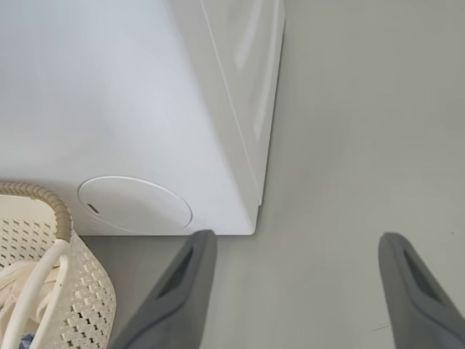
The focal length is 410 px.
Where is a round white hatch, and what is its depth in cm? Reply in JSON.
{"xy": [133, 203], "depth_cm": 37.8}
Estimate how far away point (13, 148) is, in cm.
31.9
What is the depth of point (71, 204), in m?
0.385
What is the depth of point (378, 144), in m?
0.486
